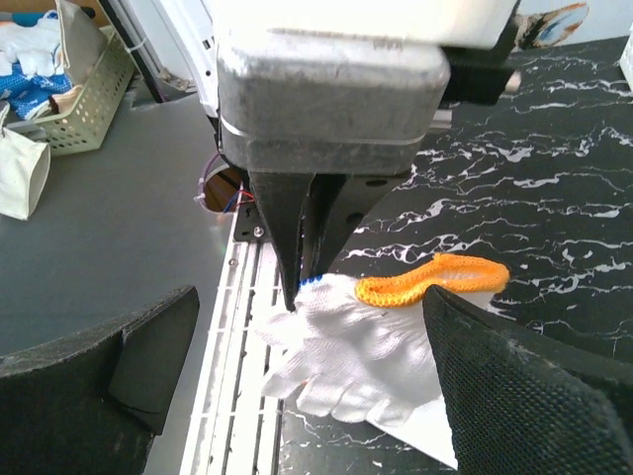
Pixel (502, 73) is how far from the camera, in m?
0.072m from the camera.

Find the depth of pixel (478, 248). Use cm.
I'd say 44.3cm.

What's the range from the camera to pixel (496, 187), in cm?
About 48.8cm.

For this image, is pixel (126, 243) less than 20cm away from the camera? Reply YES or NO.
NO

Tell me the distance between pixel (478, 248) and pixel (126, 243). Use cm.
Best guess: 46.9cm.

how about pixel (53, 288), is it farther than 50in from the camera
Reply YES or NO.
NO

